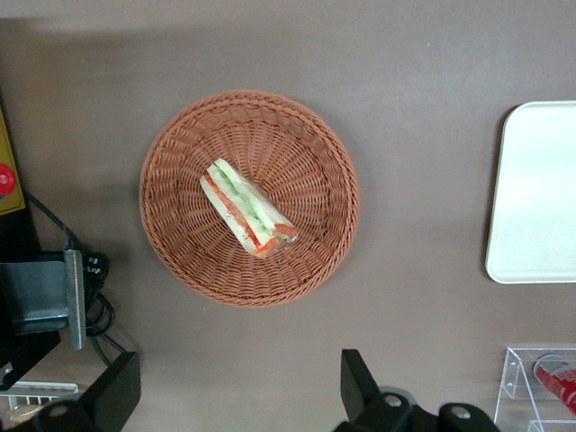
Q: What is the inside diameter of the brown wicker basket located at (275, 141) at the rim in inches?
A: 11 inches
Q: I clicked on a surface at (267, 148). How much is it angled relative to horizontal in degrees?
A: 2°
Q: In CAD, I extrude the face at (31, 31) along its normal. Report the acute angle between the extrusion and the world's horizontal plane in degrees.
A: 90°
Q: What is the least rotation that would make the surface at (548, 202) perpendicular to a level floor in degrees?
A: 89°
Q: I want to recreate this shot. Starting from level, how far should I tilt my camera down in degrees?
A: 77°
